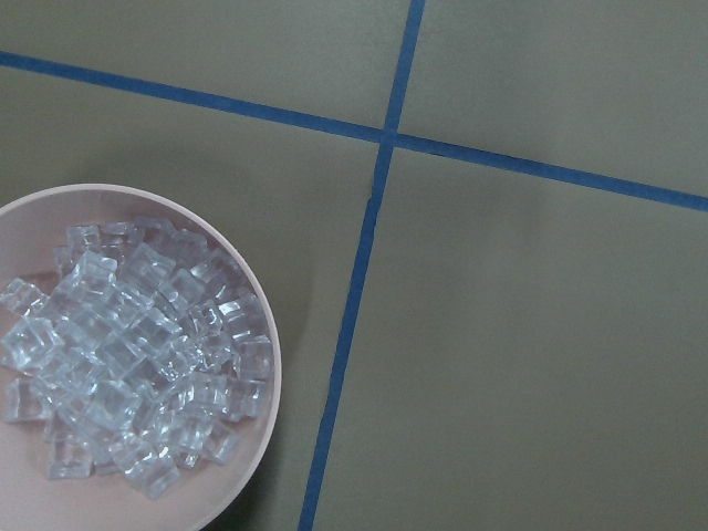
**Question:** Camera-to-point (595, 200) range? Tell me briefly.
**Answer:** Maybe 367 mm.

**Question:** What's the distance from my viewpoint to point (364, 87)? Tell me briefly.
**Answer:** Estimated at 367 mm.

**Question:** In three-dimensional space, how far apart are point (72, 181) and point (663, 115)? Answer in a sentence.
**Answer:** That's roughly 428 mm.

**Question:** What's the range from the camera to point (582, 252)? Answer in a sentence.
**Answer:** The camera is 367 mm from point (582, 252).

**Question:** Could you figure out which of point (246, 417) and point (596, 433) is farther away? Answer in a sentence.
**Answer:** Point (596, 433), it's more distant.

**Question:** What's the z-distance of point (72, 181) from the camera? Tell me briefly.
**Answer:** Roughly 368 mm from the viewpoint.

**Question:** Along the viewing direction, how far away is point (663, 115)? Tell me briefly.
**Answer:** Roughly 367 mm from the viewpoint.

